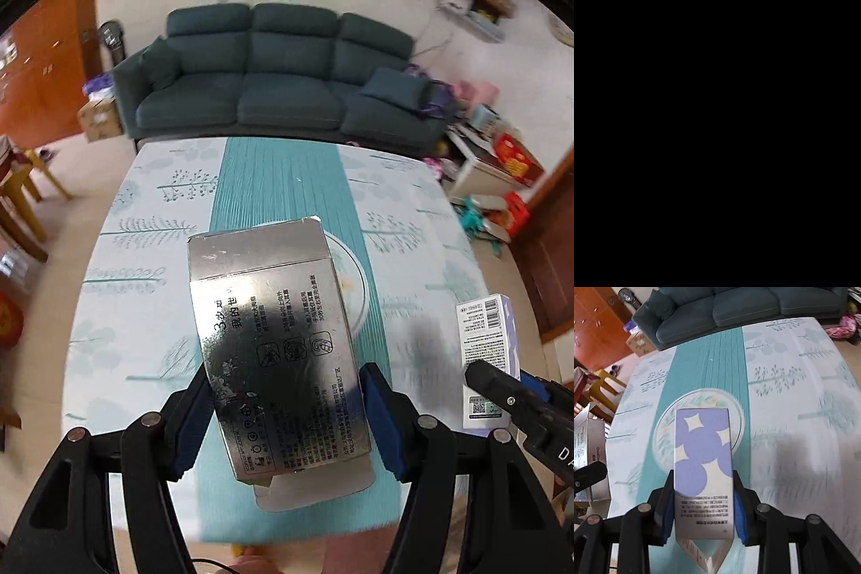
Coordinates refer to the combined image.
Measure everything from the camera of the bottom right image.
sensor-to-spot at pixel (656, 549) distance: 25 cm.
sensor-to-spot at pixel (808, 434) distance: 26 cm.
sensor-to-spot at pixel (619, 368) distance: 216 cm.
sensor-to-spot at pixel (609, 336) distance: 189 cm.
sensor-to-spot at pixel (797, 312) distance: 105 cm.
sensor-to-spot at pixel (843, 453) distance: 22 cm.
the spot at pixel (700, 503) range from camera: 10 cm.
